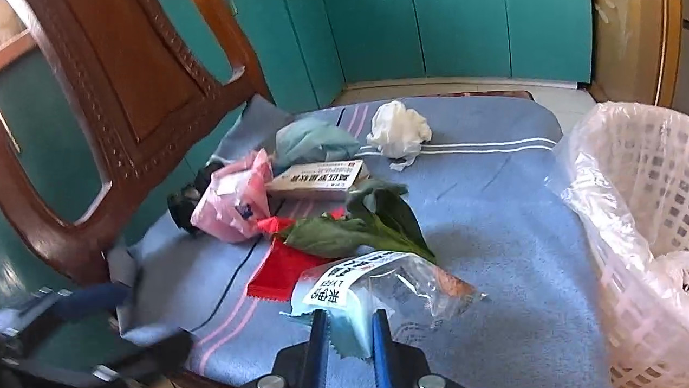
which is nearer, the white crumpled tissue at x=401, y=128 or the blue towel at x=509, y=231 That's the blue towel.
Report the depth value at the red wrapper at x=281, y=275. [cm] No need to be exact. About 21 cm.
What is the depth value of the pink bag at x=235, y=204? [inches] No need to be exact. 10 in or so.
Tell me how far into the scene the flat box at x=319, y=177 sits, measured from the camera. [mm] Around 301 mm.
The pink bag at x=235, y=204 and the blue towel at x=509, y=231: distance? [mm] That's roughly 213 mm.
